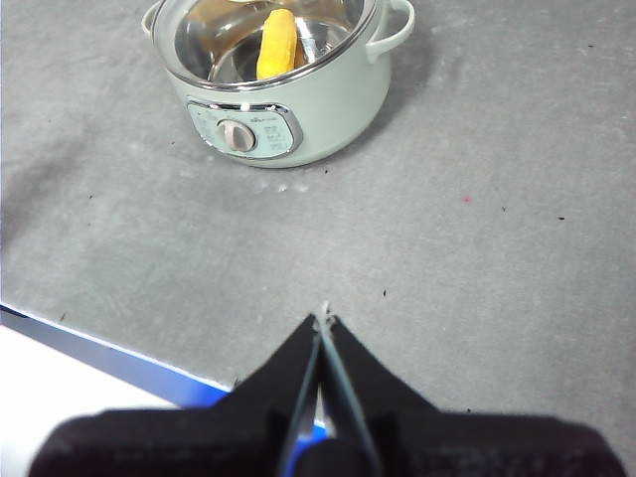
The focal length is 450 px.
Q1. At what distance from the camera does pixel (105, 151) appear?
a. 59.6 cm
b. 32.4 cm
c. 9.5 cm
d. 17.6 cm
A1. a

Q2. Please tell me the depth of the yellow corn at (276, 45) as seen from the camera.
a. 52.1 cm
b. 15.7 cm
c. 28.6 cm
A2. a

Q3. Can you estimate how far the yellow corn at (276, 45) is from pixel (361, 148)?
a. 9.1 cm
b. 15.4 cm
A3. b

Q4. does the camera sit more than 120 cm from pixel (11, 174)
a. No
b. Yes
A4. a

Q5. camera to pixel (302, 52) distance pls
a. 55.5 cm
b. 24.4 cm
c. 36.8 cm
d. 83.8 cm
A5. a

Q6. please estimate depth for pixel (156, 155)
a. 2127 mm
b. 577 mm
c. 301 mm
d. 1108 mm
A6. b

